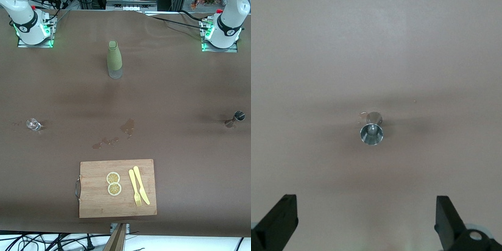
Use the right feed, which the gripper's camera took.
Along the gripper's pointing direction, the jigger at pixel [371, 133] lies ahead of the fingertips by 35.1 cm.
